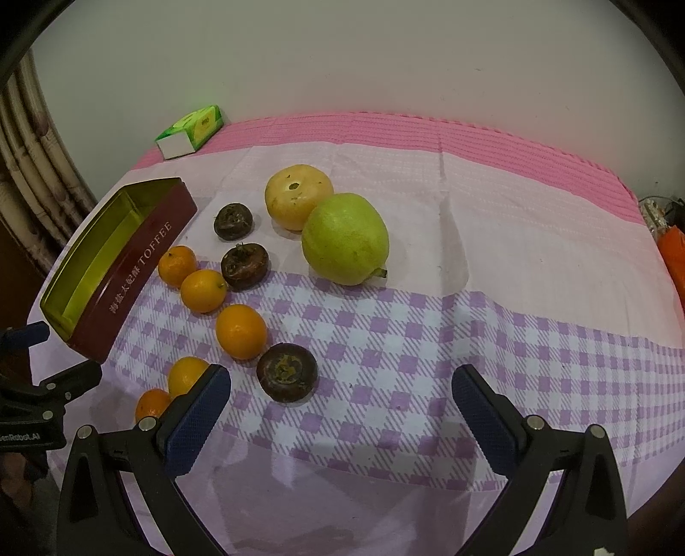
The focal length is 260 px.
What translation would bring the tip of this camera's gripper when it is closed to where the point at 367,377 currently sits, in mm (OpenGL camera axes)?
(16, -21, -41)

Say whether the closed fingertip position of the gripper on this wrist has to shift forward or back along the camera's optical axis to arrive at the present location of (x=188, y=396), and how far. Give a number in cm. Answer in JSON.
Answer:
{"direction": "back", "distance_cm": 5.2}

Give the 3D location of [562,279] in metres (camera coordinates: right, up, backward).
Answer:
(0.222, 0.012, -0.195)

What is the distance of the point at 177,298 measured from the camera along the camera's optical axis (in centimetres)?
21.9

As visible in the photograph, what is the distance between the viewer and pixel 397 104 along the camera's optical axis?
392mm

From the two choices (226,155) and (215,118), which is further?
(215,118)

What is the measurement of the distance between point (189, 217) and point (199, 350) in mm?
189

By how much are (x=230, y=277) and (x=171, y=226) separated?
0.139 meters

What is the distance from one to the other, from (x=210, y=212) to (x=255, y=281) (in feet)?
0.469

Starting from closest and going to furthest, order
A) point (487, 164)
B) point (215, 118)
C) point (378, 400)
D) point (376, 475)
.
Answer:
1. point (376, 475)
2. point (378, 400)
3. point (487, 164)
4. point (215, 118)

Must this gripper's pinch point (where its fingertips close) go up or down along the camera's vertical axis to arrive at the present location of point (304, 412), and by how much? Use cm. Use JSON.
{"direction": "down", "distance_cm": 4.3}

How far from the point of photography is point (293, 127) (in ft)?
1.335

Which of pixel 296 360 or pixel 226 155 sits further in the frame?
pixel 226 155

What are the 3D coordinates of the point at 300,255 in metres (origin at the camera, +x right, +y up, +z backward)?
(-0.036, 0.032, -0.233)

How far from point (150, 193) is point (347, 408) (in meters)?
0.382

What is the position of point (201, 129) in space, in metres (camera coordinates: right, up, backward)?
(-0.287, 0.334, -0.412)

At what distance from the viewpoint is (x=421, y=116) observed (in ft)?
1.303

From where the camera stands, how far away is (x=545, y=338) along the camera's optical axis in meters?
0.168

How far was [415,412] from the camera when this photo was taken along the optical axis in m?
0.153

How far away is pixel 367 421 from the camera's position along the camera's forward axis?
0.503 feet

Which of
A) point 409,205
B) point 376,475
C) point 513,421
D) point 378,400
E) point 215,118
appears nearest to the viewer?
point 513,421

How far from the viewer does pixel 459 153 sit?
0.322 meters

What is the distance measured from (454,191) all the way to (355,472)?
288 mm

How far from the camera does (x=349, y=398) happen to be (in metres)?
0.163

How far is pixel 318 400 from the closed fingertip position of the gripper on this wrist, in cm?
5.2

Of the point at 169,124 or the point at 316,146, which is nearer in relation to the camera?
the point at 316,146

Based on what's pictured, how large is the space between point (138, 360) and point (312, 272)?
7.31 inches
